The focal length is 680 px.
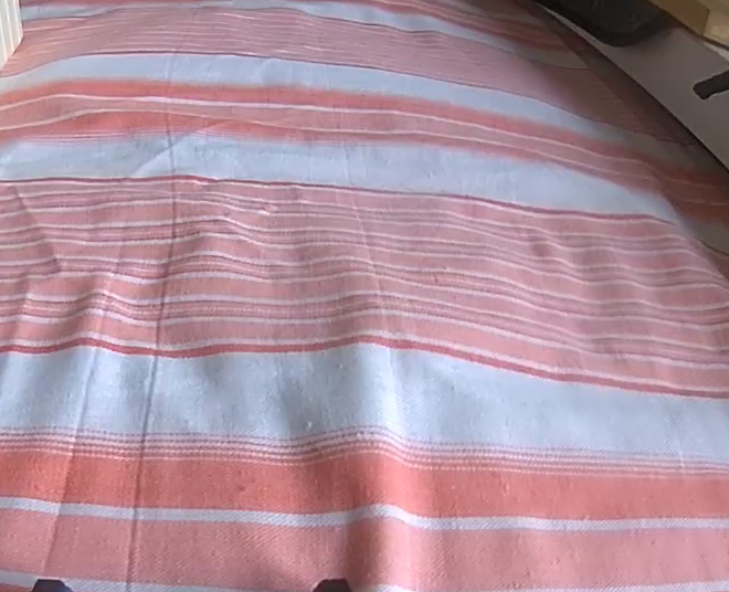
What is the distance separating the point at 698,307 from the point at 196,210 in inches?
6.73

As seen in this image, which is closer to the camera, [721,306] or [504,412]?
[504,412]

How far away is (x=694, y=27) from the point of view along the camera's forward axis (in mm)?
311

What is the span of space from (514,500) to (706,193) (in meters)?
0.221

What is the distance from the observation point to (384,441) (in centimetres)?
14.6

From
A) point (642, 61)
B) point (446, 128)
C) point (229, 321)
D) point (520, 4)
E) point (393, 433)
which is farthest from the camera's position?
point (520, 4)

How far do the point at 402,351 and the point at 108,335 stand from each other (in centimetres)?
7.3

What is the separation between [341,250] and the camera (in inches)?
7.88

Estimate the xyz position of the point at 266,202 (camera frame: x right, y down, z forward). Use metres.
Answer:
(-0.030, -0.030, 0.214)

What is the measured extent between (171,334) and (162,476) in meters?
0.043

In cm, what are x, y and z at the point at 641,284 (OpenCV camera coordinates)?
(9.5, -0.7, 22.0)

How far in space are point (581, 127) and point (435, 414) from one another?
0.214 metres

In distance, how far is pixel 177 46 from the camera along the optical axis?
1.010 ft

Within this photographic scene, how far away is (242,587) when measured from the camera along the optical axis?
0.117 m

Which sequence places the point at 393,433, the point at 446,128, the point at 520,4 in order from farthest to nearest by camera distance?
the point at 520,4 > the point at 446,128 > the point at 393,433

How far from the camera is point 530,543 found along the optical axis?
136mm

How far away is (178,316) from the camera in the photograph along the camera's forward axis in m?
0.169

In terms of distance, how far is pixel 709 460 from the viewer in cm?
16.5

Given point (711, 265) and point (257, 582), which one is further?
point (711, 265)

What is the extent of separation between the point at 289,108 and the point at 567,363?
0.502ft

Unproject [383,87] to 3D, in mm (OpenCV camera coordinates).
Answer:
(12, -94, 300)

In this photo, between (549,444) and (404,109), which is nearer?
(549,444)

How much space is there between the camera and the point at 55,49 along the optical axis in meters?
0.301
